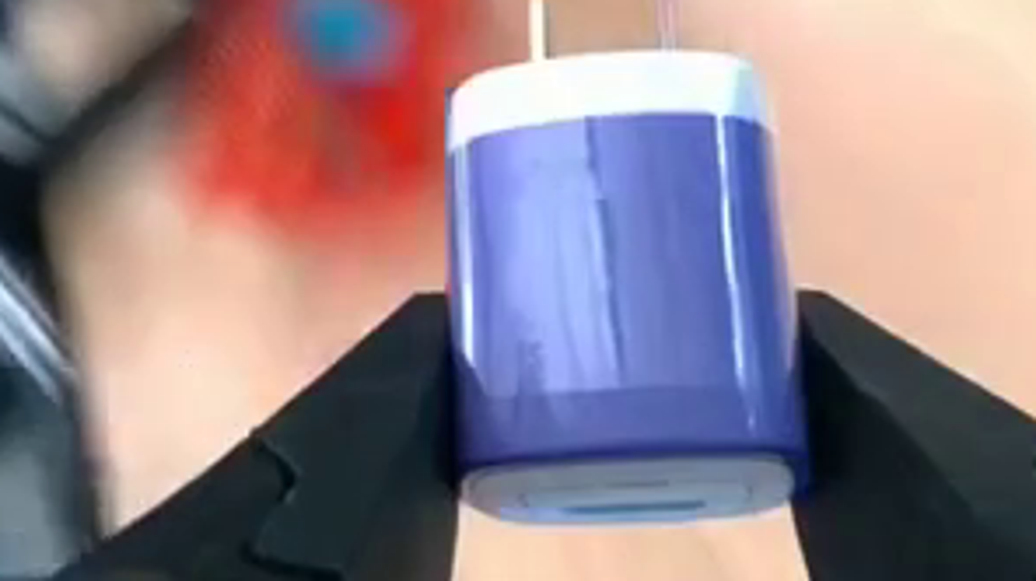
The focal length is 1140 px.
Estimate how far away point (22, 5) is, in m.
0.628
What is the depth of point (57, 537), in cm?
52.7
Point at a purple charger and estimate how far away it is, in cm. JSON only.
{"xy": [624, 337], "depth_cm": 8.9}
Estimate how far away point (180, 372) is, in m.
0.541
